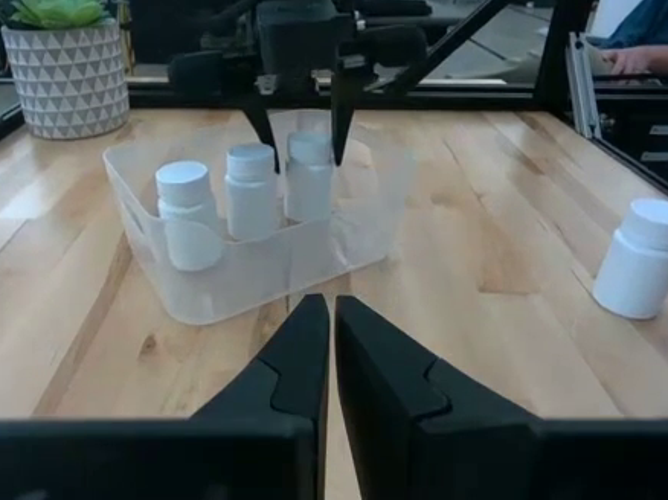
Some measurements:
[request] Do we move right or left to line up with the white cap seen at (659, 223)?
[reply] right
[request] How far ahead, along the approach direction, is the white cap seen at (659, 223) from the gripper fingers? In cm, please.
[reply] 18.2 cm
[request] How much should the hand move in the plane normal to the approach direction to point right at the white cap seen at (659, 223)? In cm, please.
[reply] right: 21.3 cm; down: 4.0 cm
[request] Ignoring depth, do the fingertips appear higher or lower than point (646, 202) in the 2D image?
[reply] lower
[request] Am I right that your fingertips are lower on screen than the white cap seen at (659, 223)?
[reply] yes
